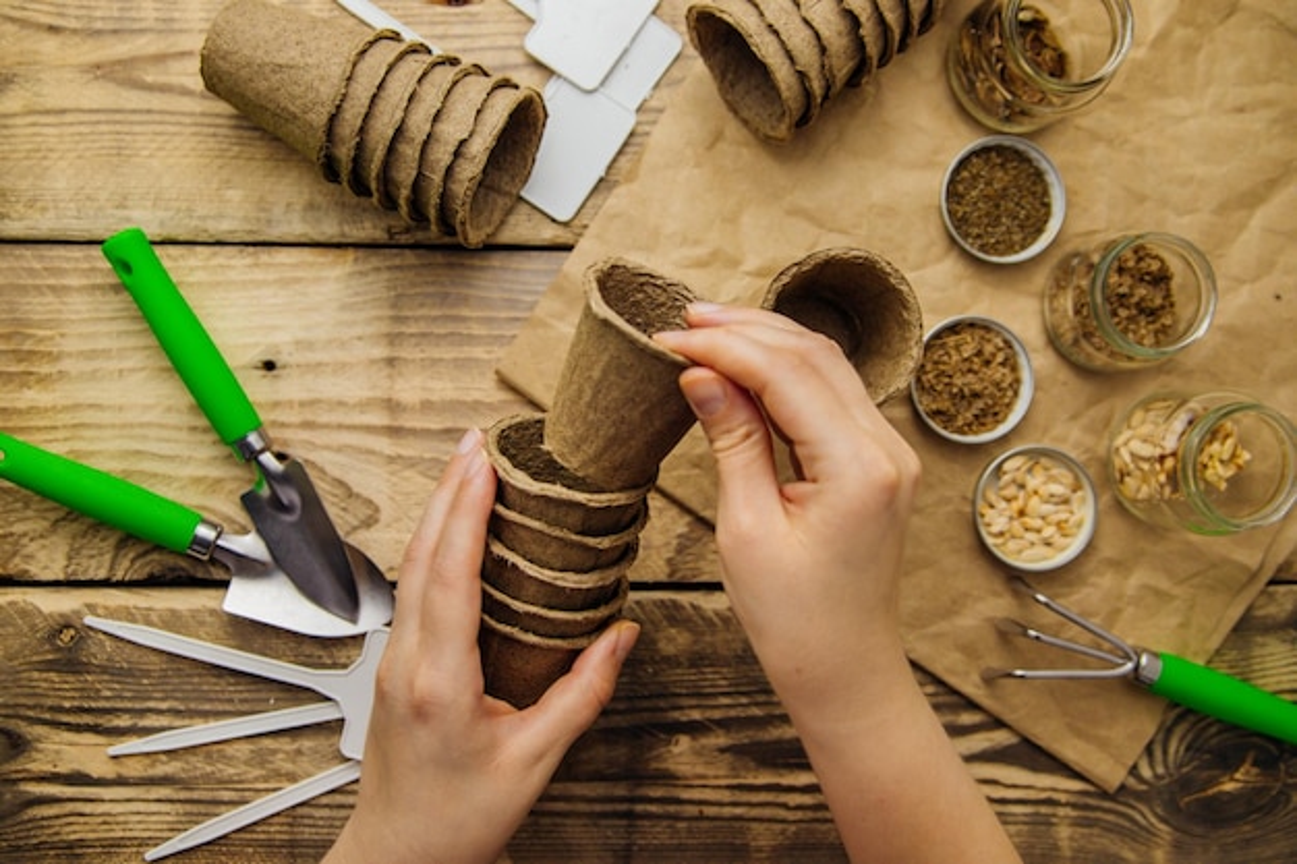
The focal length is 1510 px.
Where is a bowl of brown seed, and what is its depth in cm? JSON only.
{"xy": [1003, 199], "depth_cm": 63.8}
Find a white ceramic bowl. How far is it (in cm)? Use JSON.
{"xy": [1049, 181], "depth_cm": 63.8}
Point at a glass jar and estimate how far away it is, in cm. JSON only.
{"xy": [1128, 301], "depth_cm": 62.9}
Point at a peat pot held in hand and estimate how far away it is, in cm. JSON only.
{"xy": [620, 380], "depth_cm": 51.3}
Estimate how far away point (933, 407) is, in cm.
62.8
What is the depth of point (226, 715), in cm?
64.5
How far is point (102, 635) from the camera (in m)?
0.643
